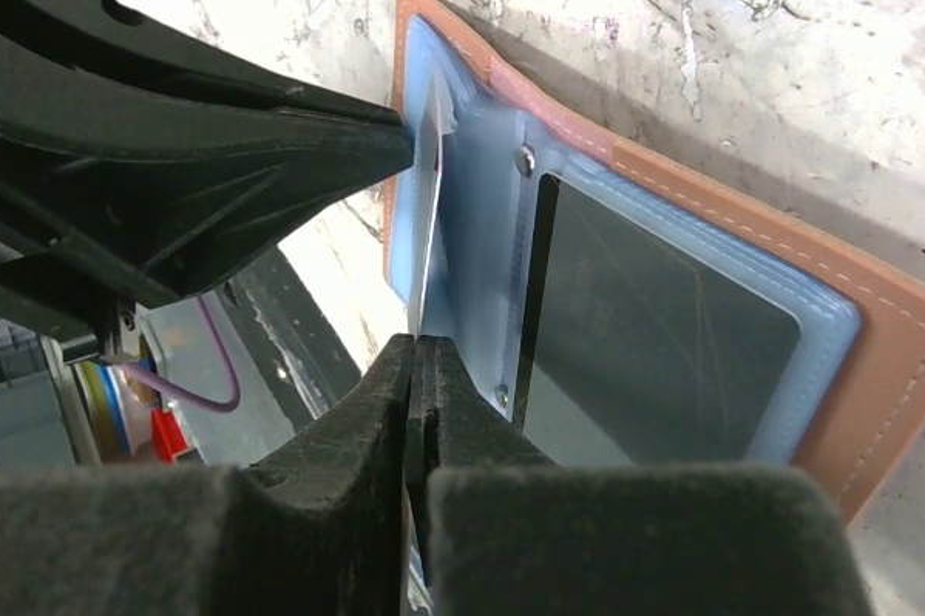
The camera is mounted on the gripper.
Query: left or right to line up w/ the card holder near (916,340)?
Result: Right.
